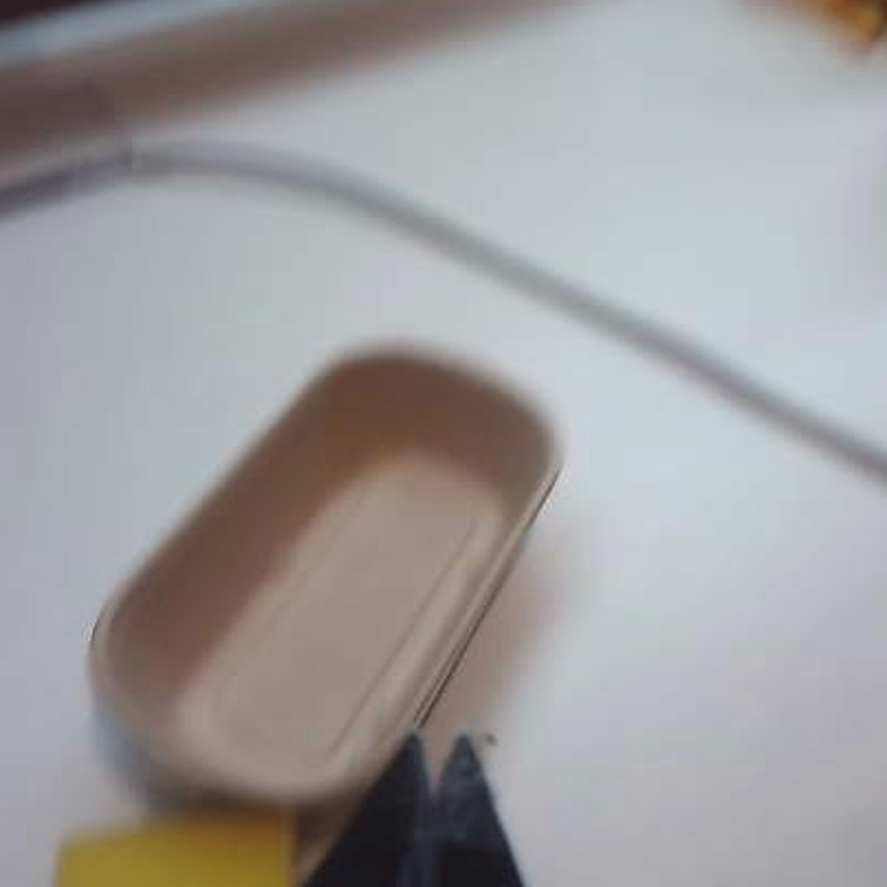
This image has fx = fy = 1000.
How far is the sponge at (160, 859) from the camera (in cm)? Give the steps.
Physical size ~ 7.0 cm
Edge pixels: (58, 859), (296, 859)
Apparent size = 296 - 58 = 238 px
Depth = focal length * physical size / apparent size = 1000 * 7.0 / 238 = 29.4 cm
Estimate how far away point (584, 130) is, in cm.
63.1
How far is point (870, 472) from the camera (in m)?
0.468
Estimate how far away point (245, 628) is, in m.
0.381
